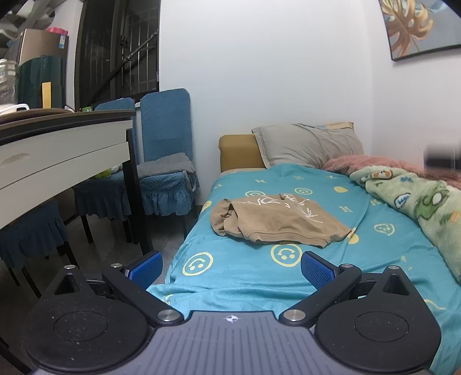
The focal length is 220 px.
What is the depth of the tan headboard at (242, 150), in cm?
132.6
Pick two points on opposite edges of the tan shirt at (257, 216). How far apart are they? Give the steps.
Actual size ≈ 38.3 cm
Opposite edges: (210, 213), (342, 223)
Size in the image = √((342 − 210)² + (223 − 213)²) = 132 px
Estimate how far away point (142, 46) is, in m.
1.257
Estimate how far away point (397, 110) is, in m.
0.965
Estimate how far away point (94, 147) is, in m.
0.553
